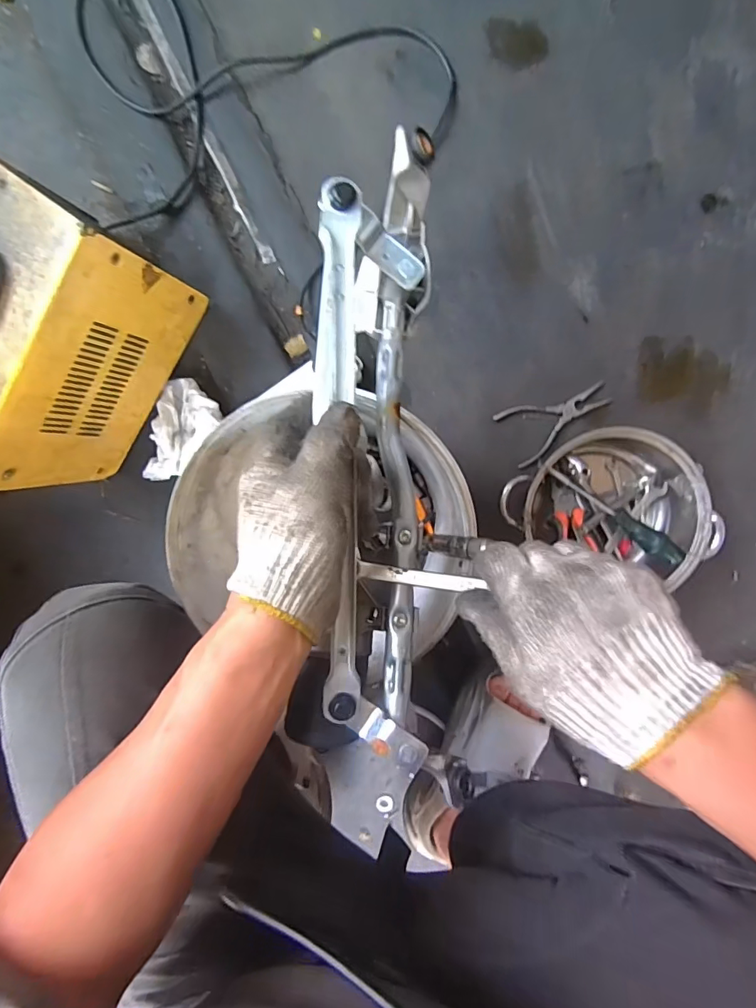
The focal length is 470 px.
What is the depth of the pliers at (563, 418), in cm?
63.7
